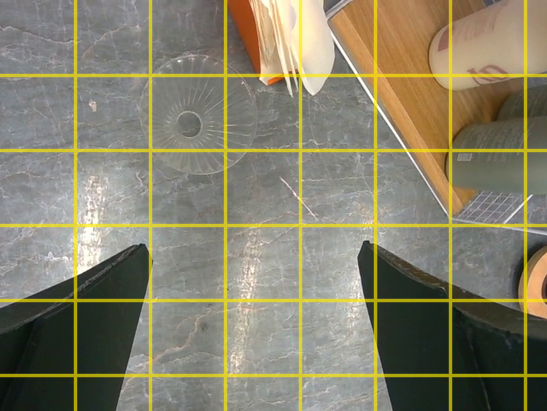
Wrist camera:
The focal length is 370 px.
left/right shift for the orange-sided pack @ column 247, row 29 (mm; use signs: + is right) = -7
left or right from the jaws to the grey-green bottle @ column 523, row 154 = right
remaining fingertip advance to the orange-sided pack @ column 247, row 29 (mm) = 263
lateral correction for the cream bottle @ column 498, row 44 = right
